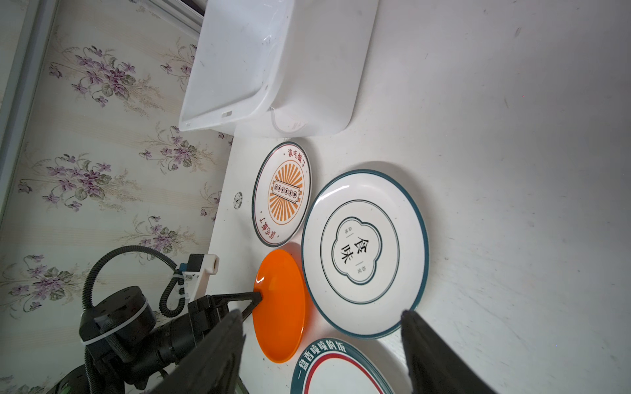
To get the tool pointing straight at the plastic bin near 307,85, which way do I go and by how much, in cm? Roughly is fine. Just the number. Use signs: + is right and down. -> (-1, -8)
What forward advance puts the fingertips level with the plastic bin near 307,85, in cm? Roughly is fine. Just the number. -> 21
